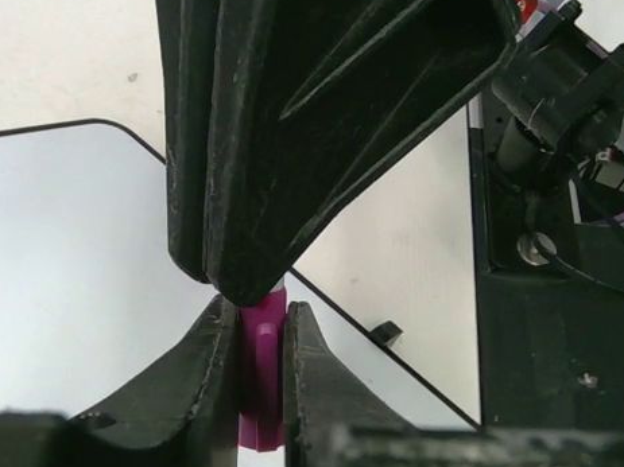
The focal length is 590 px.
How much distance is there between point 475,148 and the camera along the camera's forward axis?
1.723 ft

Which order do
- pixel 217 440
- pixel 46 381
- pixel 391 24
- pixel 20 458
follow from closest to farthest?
pixel 20 458 < pixel 217 440 < pixel 391 24 < pixel 46 381

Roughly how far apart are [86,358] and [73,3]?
1.503 ft

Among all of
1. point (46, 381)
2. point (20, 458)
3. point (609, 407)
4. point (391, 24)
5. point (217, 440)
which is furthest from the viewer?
point (609, 407)

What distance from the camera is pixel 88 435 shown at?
0.037 m

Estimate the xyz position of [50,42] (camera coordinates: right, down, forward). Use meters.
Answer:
(-0.264, -0.193, 0.577)

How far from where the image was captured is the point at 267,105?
10.4 cm

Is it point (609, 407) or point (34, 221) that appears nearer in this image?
point (34, 221)

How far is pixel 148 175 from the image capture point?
447mm

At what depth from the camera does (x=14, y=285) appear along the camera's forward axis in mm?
311

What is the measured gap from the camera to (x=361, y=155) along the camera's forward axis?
12.2 cm

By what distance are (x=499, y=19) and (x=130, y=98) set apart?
0.479 metres

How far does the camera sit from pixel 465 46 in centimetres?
12.4

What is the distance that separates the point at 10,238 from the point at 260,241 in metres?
0.279

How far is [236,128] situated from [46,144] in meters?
0.368

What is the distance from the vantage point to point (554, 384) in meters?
0.418

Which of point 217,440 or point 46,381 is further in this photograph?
point 46,381

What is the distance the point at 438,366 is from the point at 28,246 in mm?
287

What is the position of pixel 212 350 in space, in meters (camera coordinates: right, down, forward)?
(-0.018, 0.021, 0.104)

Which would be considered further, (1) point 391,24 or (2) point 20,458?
(1) point 391,24

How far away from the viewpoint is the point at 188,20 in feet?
0.369

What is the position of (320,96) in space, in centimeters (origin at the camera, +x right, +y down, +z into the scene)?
(0.1, -2.6, 11.0)

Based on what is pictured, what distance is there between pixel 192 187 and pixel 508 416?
1.166 feet
